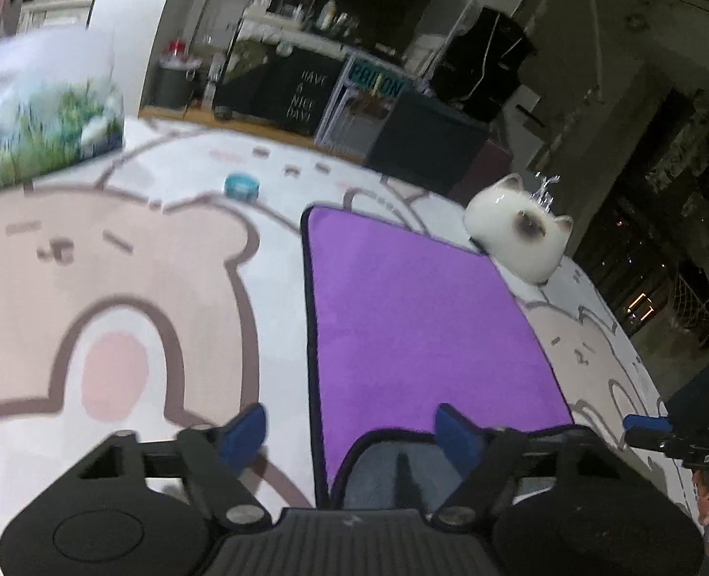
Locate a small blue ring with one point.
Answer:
(242, 187)

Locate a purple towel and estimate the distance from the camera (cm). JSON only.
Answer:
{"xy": [415, 327], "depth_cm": 31.3}

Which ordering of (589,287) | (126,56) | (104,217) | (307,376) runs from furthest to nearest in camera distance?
1. (126,56)
2. (589,287)
3. (104,217)
4. (307,376)

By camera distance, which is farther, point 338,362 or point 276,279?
point 276,279

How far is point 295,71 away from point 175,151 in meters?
1.635

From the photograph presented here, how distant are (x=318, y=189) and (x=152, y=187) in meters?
0.201

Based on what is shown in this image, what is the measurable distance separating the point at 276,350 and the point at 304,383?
30 mm

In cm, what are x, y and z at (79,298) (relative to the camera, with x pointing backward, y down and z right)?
(-19.5, 0.2, -18.9)

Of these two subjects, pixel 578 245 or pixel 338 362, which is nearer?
pixel 338 362

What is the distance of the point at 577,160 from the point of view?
2548mm

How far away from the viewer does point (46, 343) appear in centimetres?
16.1

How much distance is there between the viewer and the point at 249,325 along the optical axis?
0.245 metres

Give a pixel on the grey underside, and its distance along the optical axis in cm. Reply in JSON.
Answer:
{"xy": [396, 471], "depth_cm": 18.5}

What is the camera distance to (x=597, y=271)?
2559 mm

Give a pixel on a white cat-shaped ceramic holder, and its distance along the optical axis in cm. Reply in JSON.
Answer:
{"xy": [521, 240], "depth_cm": 48.7}

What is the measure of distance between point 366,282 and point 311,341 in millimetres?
96

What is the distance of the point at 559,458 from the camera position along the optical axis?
75 mm

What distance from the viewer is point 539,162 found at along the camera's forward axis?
7.044 feet

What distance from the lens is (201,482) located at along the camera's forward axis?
0.216 feet

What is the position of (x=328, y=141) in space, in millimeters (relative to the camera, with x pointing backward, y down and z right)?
(-1931, -838, -145)

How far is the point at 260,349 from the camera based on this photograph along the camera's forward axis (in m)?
0.234
